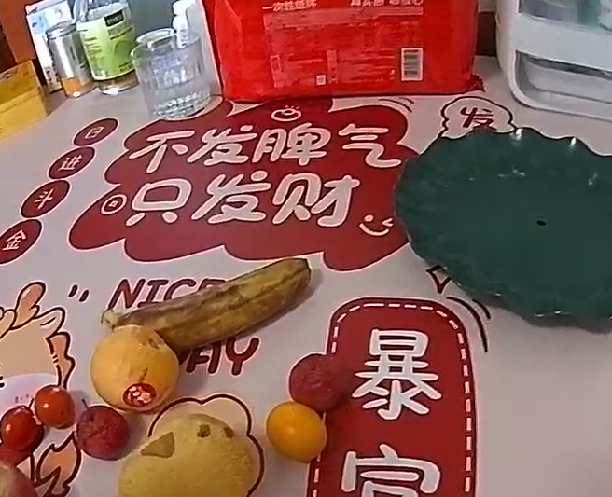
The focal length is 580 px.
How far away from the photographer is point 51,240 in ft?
1.67

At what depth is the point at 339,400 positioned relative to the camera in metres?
0.33

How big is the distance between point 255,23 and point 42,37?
1.261 ft

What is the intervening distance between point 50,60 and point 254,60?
37.4cm

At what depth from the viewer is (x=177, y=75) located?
2.175 feet

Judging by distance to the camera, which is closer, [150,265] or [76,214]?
[150,265]

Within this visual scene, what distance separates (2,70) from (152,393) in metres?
1.91

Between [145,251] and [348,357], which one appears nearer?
[348,357]

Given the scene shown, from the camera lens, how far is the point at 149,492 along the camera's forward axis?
0.827 feet

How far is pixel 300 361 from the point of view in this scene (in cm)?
33.6

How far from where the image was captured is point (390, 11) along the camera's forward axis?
0.56 meters

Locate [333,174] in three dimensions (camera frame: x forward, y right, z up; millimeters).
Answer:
(525, 25, 69)

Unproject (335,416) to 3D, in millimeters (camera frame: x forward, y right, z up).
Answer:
(331, 18, -100)

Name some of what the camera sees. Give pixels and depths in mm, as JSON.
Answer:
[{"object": "plate", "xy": [541, 237], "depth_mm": 424}]

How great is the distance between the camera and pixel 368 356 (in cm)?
36.2

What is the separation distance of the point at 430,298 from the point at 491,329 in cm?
4.9

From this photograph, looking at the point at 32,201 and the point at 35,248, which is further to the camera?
the point at 32,201

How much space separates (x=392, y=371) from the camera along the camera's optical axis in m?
0.35
